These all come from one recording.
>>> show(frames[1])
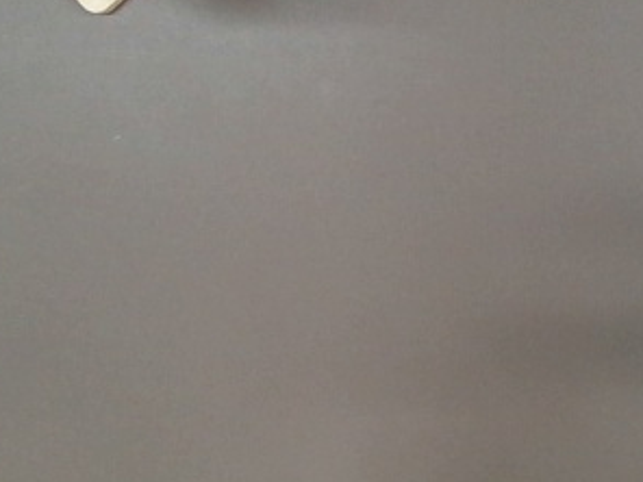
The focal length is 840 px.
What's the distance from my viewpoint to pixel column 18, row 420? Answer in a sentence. The camera sees pixel column 18, row 420 at a depth of 71.9 centimetres.
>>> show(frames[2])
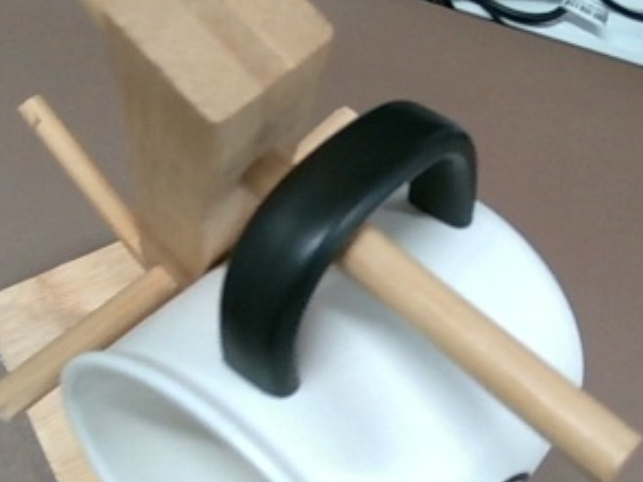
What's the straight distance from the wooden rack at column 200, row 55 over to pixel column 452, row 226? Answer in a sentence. The straight-line distance between the wooden rack at column 200, row 55 and pixel column 452, row 226 is 7.1 centimetres.
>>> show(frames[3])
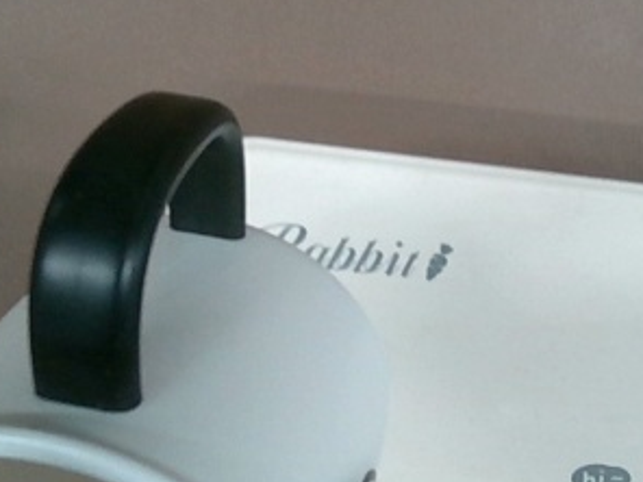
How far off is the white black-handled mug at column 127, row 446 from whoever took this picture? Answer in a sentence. In this image, the depth of the white black-handled mug at column 127, row 446 is roughly 11.7 centimetres.
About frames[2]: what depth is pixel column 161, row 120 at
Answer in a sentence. Pixel column 161, row 120 appears at a camera distance of 14.1 centimetres.
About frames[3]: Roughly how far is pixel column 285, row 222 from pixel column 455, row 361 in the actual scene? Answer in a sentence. Pixel column 285, row 222 and pixel column 455, row 361 sit about 9.5 centimetres from each other.
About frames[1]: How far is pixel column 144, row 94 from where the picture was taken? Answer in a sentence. The depth of pixel column 144, row 94 is 65.8 centimetres.
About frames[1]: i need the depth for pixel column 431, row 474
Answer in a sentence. Measured from the camera, pixel column 431, row 474 is 67.8 centimetres away.
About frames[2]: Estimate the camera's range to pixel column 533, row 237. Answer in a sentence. In camera coordinates, pixel column 533, row 237 has a depth of 50.2 centimetres.
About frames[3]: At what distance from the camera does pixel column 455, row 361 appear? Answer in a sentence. The distance between the lens and pixel column 455, row 361 is 36.1 centimetres.
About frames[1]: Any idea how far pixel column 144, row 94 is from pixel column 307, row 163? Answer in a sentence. The distance separating pixel column 144, row 94 and pixel column 307, row 163 is roughly 13.5 centimetres.
